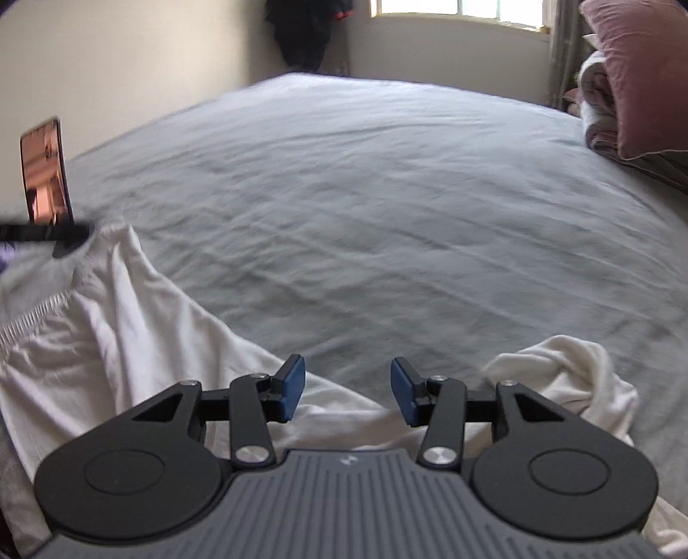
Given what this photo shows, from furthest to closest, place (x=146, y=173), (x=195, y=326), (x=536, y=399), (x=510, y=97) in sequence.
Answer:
(x=510, y=97), (x=146, y=173), (x=195, y=326), (x=536, y=399)

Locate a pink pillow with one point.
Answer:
(645,77)

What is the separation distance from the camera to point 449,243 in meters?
0.28

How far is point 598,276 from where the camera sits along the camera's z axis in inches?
9.22

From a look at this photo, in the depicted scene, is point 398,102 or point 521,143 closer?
point 521,143

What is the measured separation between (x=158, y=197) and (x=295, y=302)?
0.32m

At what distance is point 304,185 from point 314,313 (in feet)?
0.70

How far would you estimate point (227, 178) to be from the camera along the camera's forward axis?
416 millimetres

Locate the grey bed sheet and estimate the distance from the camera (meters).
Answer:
(366, 214), 0.319 meters

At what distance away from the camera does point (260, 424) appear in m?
0.07

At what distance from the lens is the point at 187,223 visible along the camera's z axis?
0.32 m

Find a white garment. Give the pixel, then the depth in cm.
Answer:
(128, 326), 21.1 cm

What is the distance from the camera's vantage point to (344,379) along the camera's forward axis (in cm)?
17.8

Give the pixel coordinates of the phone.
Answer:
(44,171)

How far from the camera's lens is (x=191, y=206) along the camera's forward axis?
0.36 m

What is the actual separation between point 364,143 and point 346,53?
2319mm

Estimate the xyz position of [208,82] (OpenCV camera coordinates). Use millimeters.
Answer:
(-905, -1332, 1642)

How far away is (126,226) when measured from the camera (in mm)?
322

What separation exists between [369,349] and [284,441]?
0.250 feet

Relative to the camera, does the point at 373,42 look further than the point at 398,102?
Yes

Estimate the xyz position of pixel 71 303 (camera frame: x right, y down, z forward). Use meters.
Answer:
(-0.278, 0.017, 0.234)
